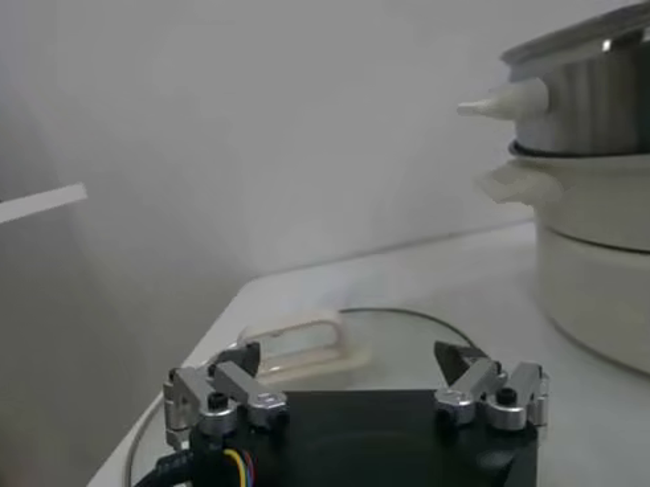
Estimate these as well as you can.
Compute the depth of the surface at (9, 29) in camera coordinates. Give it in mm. 625mm
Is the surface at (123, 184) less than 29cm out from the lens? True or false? False
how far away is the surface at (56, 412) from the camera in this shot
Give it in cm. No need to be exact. 83cm
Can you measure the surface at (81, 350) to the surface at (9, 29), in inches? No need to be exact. 21in
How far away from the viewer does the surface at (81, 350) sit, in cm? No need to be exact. 78cm
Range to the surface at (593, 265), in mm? 279mm
